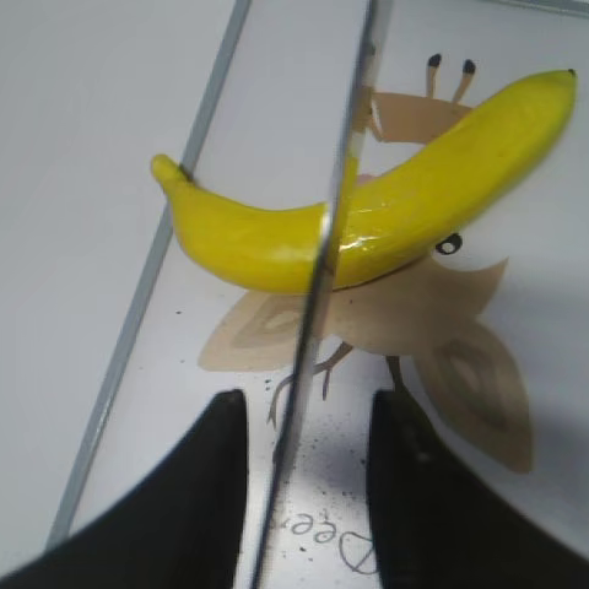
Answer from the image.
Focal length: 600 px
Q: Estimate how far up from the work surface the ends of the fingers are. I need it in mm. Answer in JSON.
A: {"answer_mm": 134}
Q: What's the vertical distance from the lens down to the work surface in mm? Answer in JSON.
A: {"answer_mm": 257}
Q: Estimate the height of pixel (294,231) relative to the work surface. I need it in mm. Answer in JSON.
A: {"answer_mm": 39}
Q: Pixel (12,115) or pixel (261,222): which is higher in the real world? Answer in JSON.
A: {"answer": "pixel (261,222)"}
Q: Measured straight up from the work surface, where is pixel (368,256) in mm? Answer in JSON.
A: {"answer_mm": 35}
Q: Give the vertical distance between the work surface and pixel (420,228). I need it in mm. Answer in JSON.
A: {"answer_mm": 35}
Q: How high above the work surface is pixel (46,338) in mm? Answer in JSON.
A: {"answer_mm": 0}
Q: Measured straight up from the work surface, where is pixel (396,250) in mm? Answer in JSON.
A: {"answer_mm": 33}
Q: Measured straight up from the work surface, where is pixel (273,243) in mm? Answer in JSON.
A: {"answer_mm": 39}
